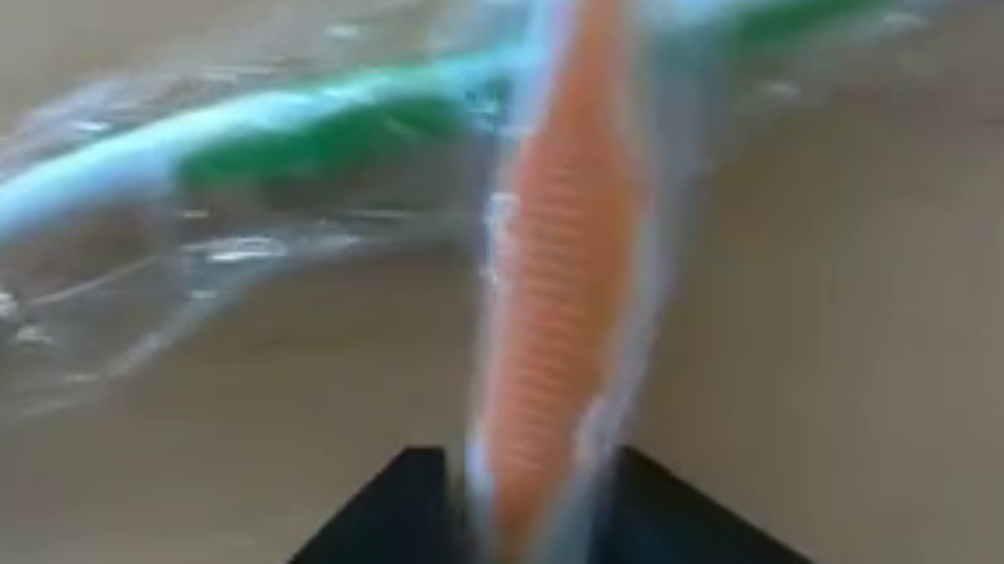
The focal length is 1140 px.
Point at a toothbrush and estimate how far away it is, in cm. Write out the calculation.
Position in the image: (582, 201)
Edge pixels: (489, 316), (649, 333)
Size in pixels = √((649 - 489)² + (333 - 316)²) = 161 px
Real size ≈ 1.5 cm
Depth = focal length · real size / size in pixels = 1140 · 1.5 / 161 = 10.6 cm
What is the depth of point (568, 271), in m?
0.099
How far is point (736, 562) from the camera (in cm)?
8.1
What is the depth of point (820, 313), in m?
0.102
